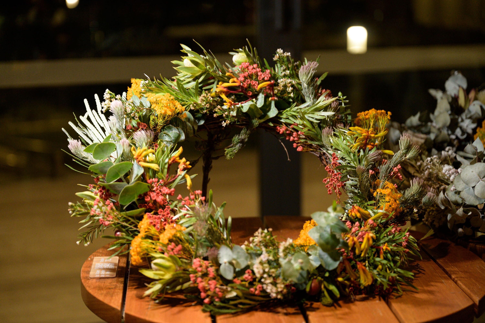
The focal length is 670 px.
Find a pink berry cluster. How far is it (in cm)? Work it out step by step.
Pixel: (333, 177)
Edges: (332, 153), (337, 202)
Size in the image = sqrt((337 - 332)^2 + (202 - 153)^2) = 49 px
Actual size ≈ 6.8 cm
Depth = focal length * actual size / size in the image = 670 * 6.8 / 49 = 93.0 cm
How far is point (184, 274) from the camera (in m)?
0.806
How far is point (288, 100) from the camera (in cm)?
100.4
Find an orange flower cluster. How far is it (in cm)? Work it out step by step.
Pixel: (138, 241)
Edges: (133, 264), (147, 213)
Size in the image = sqrt((147 - 133)^2 + (264 - 213)^2) = 53 px
Actual size ≈ 6.4 cm
Depth = focal length * actual size / size in the image = 670 * 6.4 / 53 = 80.9 cm
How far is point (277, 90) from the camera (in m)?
0.985
